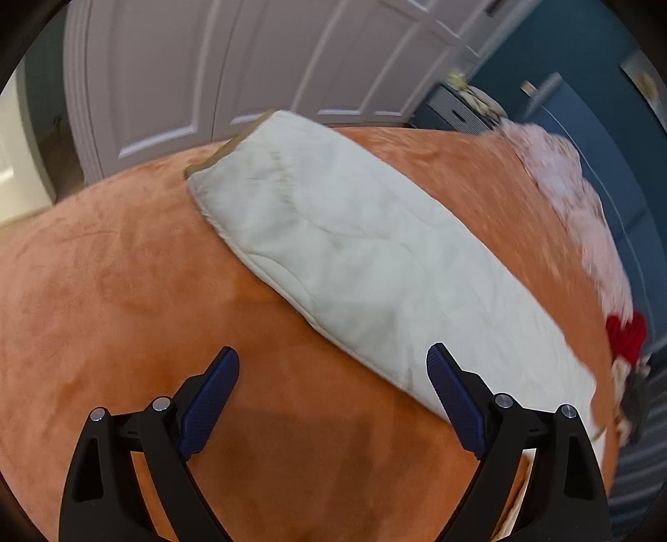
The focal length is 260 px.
Which is nearest the camera out of pixel [127, 300] and pixel [439, 471]?

pixel [127, 300]

What depth would a depth sensor at the camera report for pixel [300, 270], in centimetres?

13.9

Which sits in front relative to the camera, pixel [164, 136] or pixel [417, 278]?

pixel [417, 278]

pixel [347, 478] further than 20 centimeters from cam
Write 1 for yes and 0 for no.

0

what is distance of pixel [432, 161] to the camera
(in centimetres)

30.8

Not the pixel distance, the real one: how far is pixel [347, 478] from pixel [439, 471], in centimetres?

7.3

